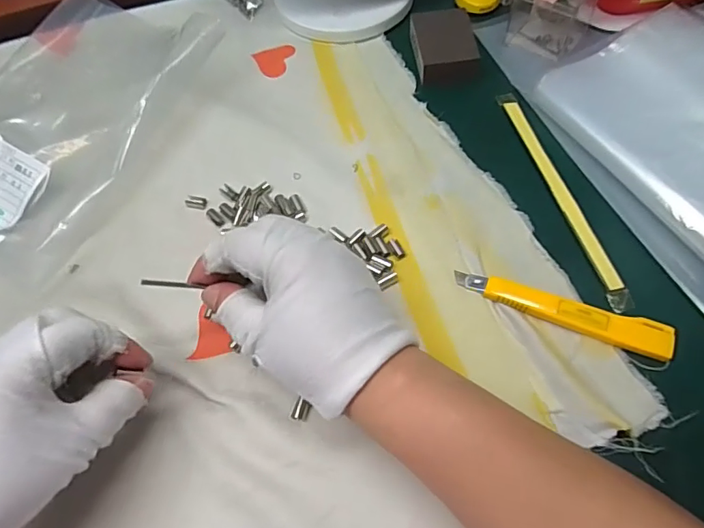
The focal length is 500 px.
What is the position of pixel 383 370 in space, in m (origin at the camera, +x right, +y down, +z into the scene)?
(0.015, 0.050, 0.238)

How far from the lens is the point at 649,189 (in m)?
0.352

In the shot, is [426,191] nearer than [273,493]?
No

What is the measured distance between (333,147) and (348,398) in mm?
224

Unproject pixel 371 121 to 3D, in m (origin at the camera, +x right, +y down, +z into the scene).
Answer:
(0.016, -0.117, 0.406)

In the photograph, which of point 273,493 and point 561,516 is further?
point 273,493

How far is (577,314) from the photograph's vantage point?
0.309m

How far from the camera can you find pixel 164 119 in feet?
1.288

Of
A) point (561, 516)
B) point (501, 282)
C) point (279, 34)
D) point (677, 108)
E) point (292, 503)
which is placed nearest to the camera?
point (561, 516)

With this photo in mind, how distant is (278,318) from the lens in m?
0.248

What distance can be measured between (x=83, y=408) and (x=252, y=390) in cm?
9.4

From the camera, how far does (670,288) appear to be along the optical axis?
1.059ft

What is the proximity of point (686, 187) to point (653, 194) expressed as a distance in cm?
2.2

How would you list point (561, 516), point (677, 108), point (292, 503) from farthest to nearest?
point (677, 108) → point (292, 503) → point (561, 516)

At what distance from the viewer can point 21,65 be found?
45.2cm

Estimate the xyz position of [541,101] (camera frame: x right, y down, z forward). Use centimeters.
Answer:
(15.5, -13.2, 39.8)

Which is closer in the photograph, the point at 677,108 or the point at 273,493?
the point at 273,493

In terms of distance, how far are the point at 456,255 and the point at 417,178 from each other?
0.239 ft

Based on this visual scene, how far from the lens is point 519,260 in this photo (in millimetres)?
338

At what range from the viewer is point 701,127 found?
14.12 inches

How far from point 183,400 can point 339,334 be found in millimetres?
133

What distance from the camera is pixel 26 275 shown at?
14.33 inches

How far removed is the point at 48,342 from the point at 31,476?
2.23 inches
